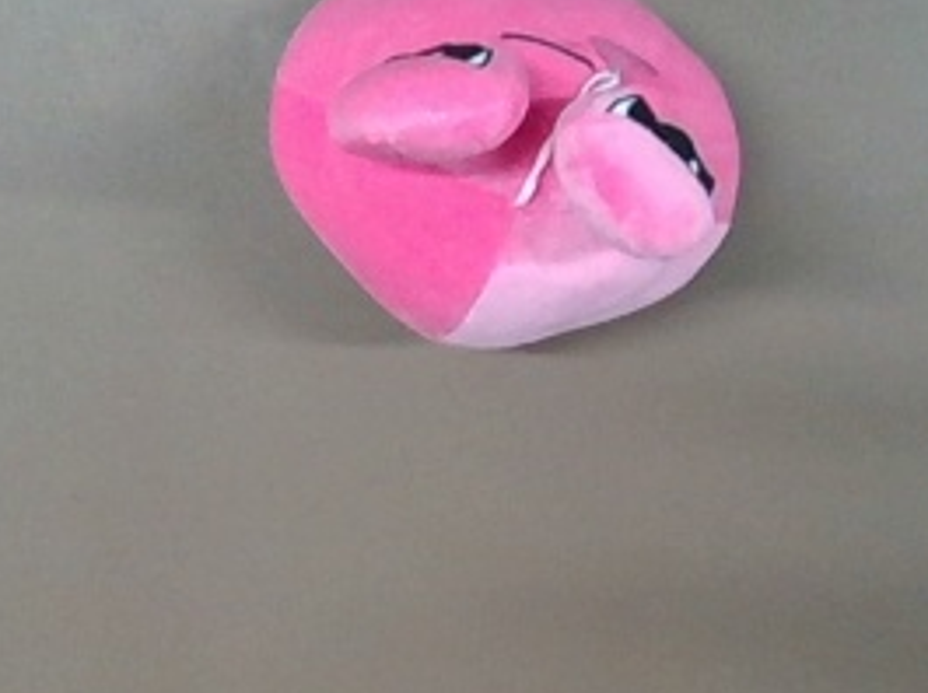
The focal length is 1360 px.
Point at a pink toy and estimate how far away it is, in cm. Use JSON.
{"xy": [502, 138], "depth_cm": 40.6}
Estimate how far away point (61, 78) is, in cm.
58.2
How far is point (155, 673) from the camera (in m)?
0.651
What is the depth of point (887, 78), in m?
0.562
